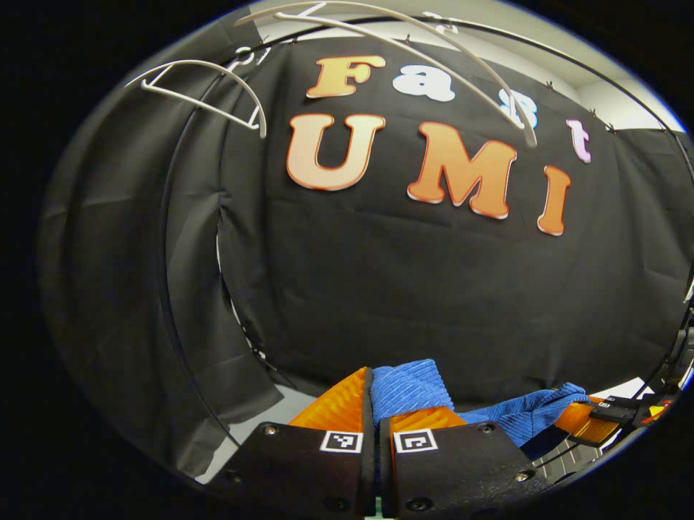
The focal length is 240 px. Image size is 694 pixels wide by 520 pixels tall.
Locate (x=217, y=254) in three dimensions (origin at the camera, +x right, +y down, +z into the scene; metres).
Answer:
(-0.477, -0.024, 0.756)

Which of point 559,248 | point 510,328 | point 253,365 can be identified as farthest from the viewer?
point 253,365

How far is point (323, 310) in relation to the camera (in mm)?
796

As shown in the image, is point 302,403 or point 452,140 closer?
point 452,140

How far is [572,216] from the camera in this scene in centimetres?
49.7

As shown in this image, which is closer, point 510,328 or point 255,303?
point 510,328

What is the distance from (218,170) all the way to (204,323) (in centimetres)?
61.8

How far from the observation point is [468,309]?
26.91 inches

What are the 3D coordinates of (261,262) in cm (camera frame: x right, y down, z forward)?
(-31.7, 1.0, 81.0)

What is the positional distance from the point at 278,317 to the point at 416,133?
35.04 inches

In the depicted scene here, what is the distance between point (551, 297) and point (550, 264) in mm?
146

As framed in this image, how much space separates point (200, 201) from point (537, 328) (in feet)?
4.295

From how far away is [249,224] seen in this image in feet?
2.501

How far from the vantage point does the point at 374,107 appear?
1.961 ft

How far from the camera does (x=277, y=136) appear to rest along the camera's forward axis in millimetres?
681

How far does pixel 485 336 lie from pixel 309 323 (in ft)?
2.150

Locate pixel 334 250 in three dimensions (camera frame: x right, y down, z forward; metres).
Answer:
(-0.041, -0.033, 0.737)

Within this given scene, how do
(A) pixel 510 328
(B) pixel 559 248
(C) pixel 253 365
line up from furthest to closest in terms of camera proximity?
(C) pixel 253 365 → (A) pixel 510 328 → (B) pixel 559 248

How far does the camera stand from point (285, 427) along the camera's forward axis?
0.063m

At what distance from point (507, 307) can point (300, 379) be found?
3.048 feet

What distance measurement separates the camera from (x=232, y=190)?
0.720 m

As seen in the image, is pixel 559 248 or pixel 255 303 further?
pixel 255 303

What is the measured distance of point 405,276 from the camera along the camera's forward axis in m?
0.707
